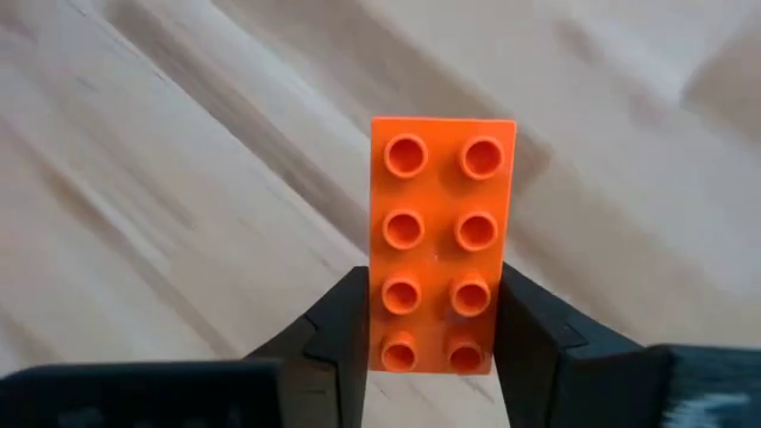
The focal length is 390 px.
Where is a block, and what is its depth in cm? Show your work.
Position in the image: (440, 158)
Edges: (436, 373), (444, 118)
Size in the image = sqrt((444 - 436)**2 + (373 - 118)**2) = 255 px
Real size ~ 5.9 cm
Depth = focal length * real size / size in the image = 390 * 5.9 / 255 = 9.0 cm
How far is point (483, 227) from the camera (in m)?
0.08
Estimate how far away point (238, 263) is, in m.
0.20
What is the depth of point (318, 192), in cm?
18.8
